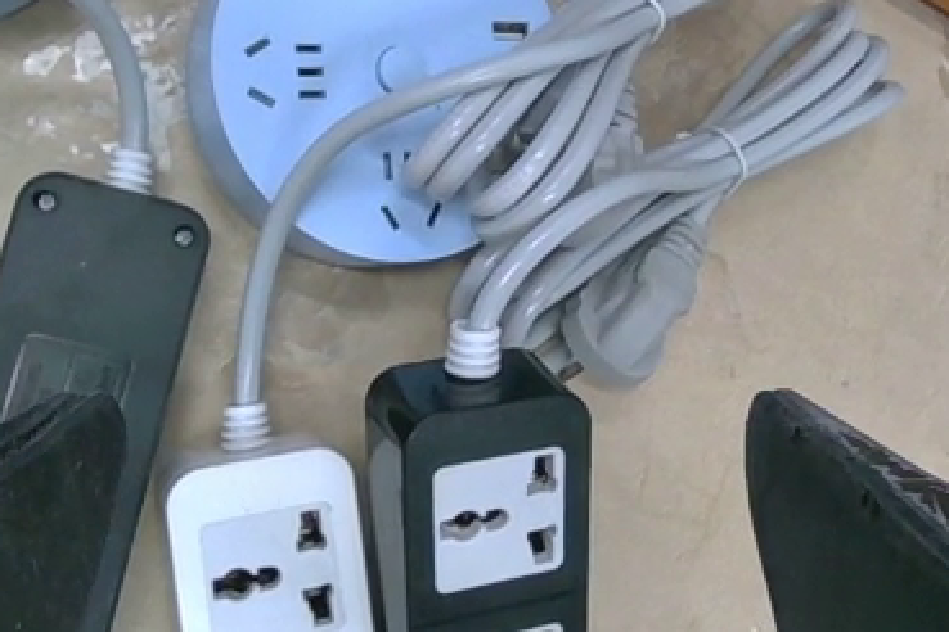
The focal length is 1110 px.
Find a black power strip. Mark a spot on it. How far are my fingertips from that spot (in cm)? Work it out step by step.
Where the fingertips would meet: pixel (429, 419), depth: about 14.8 cm
Black power strip: pixel (482, 445), depth: about 26.1 cm
Ahead = object depth - fingertip depth = 26.1 - 14.8 = 11.3 cm
Right of the fingertips: about 0.6 cm
Down from the fingertips: about 2.6 cm
Total distance = sqrt(ahead^2 + right^2 + down^2) = sqrt(11.3^2 + 0.6^2 + 2.6^2) = 11.6 cm
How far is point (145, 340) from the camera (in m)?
0.28
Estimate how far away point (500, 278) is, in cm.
27.8
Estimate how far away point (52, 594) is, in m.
0.12
